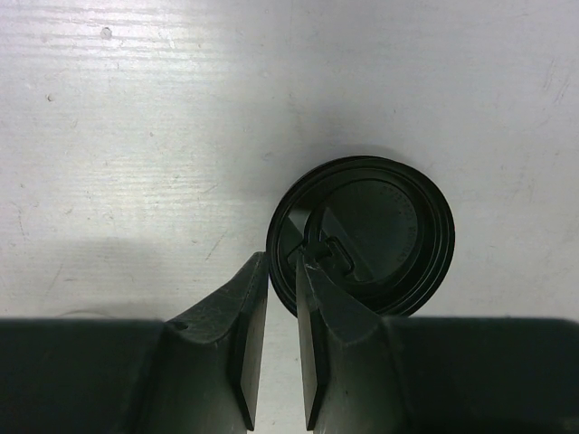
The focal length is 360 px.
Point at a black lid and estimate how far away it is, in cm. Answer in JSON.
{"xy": [368, 216], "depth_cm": 15.5}
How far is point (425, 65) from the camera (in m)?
0.164
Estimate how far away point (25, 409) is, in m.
0.029
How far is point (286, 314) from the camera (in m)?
0.221
